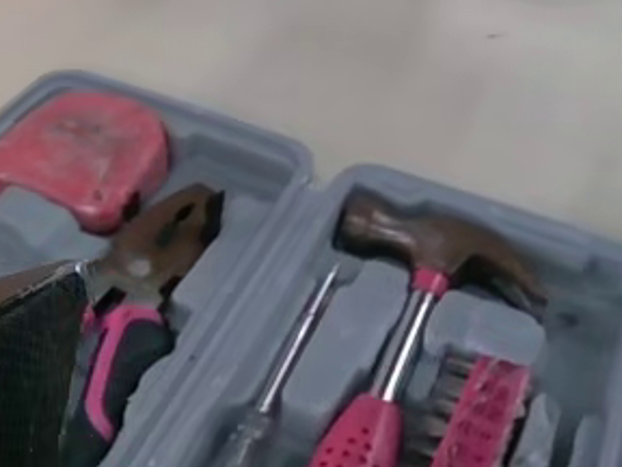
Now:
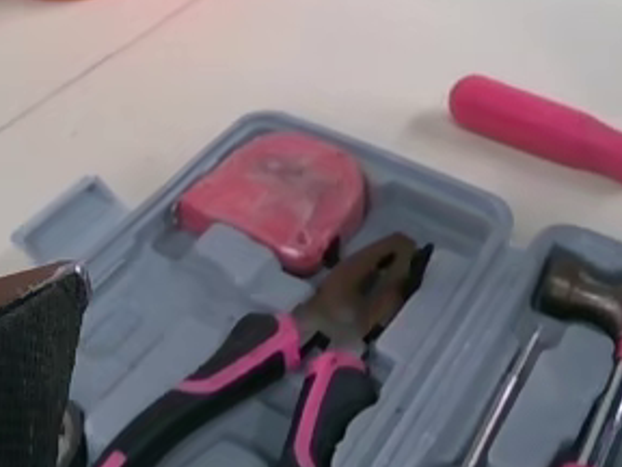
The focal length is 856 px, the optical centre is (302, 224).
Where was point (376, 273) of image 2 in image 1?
[175, 224]
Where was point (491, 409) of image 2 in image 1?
[286, 348]
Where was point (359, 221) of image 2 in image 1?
[163, 174]
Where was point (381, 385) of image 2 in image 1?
[177, 334]
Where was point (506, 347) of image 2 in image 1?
[303, 286]
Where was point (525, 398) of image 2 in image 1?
[321, 335]
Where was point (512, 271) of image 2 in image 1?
[311, 212]
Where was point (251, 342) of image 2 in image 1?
hidden
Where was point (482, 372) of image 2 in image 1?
[278, 313]
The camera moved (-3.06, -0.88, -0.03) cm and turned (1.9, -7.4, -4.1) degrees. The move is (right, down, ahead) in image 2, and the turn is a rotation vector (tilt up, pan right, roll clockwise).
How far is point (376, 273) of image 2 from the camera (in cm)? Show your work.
Same point in image 1: (175, 224)
Lens distortion: small
Without the rotation = (175, 224) rotated by (-1.9, 7.4, 4.1) degrees = (286, 247)
Parallax in x = 286 - 376 = -90 px
Pixels from centre = 286 - 302 = -16 px
Depth = (focal length * move right - pixels from centre * move ahead) / parallax = (856 * (-3.06) - (-16) * (-0.03)) / (-90) = (-2619.36 - 0.48) / (-90) = -2619.84 / (-90) = 29.1 cm
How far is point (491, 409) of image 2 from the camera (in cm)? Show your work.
Same point in image 1: (286, 348)
Lens distortion: small
Without the rotation = (286, 348) rotated by (-1.9, 7.4, 4.1) degrees = (387, 380)
Parallax in x = 387 - 491 = -104 px
Pixels from centre = 387 - 302 = 85 px
Depth = (focal length * move right - pixels from centre * move ahead) / parallax = (856 * (-3.06) - 85 * (-0.03)) / (-104) = (-2619.36 - (-2.55)) / (-104) = -2616.81 / (-104) = 25.2 cm
